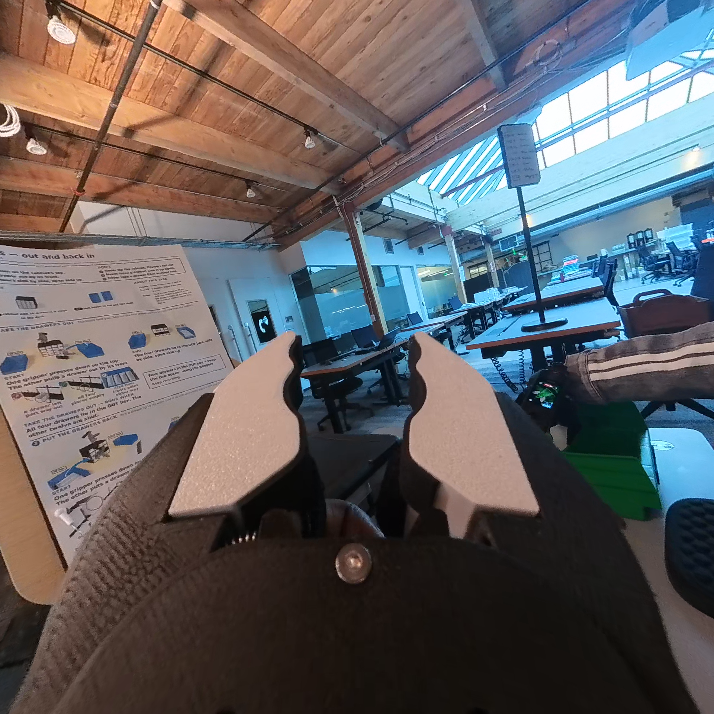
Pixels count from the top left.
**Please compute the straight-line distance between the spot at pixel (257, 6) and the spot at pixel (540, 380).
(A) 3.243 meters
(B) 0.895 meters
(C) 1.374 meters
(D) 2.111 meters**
A

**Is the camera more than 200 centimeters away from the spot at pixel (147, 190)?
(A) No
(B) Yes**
B

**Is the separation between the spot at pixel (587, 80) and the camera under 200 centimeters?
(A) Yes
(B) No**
B

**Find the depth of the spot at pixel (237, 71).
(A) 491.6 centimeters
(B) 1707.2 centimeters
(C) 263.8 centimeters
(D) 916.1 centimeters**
C

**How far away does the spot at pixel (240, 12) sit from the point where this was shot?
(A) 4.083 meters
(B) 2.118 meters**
B

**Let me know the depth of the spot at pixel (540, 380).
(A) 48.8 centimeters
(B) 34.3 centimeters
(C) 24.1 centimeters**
A

